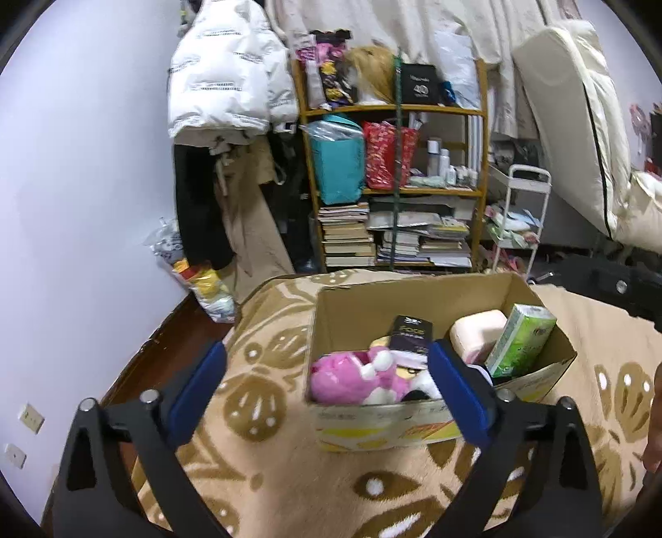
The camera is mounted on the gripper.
> Between point [281, 63] and point [251, 82], which is nearer the lens?
a) point [281, 63]
b) point [251, 82]
b
> Depth reading at point [369, 232]?
a) 8.9 inches
b) 86.7 inches
c) 19.0 inches
d) 40.6 inches
d
> For this image, determine the depth of point [399, 386].
a) 8.0 inches
b) 4.2 inches
a
> Using depth, how far is point [251, 82] from point [281, 63]?
a) 4.1 inches
b) 7.5 inches
c) 13.6 inches
d) 24.9 inches
b
> From the camera, how far is point [479, 329]?
a) 18.3 inches
b) 3.0 inches
c) 5.5 inches
d) 10.0 inches
d
